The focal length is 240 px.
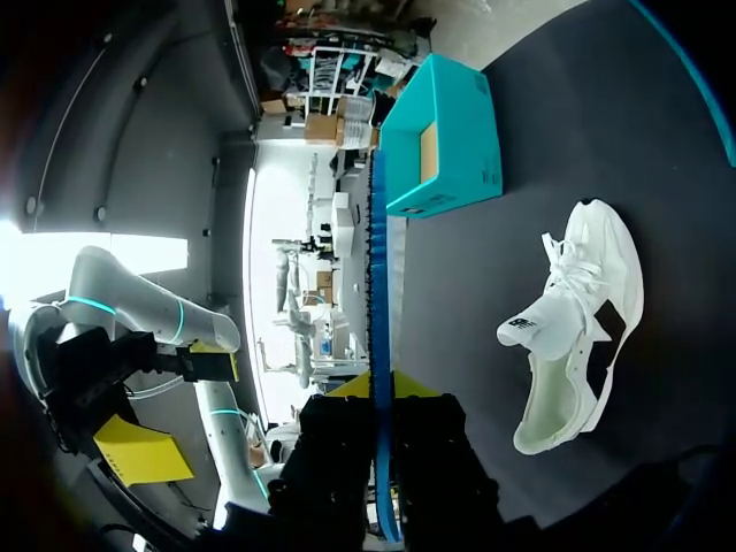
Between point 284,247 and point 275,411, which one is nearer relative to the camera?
point 284,247

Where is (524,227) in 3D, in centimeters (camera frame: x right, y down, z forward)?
(22.9, -9.1, 33.7)

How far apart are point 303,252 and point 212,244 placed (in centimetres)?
358.6

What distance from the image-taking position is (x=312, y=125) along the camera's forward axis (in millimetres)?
2146

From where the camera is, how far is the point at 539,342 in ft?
0.507

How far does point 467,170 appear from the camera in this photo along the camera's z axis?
0.350 meters

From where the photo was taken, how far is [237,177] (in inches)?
149.71

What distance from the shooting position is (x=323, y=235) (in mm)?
3849

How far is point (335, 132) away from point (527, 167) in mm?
2535

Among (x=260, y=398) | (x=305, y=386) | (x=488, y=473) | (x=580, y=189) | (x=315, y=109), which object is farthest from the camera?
(x=260, y=398)

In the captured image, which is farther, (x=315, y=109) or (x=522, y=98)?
(x=315, y=109)

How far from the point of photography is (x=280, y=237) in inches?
162.56

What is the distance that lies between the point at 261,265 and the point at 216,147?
8.631 ft

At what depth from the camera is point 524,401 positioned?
0.317m

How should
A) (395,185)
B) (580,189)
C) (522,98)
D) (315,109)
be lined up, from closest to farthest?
(580,189)
(522,98)
(395,185)
(315,109)

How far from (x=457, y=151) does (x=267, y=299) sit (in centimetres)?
460.7

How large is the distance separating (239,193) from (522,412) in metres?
5.075

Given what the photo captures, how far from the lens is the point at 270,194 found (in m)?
3.987

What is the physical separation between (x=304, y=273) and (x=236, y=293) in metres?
1.556

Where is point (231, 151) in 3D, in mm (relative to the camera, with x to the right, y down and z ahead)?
(-3080, -2677, 3643)

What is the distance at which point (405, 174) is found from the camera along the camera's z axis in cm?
69.0

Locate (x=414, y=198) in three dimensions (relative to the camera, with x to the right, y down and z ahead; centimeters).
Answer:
(6.3, -17.6, 47.6)

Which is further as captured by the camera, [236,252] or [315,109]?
[236,252]
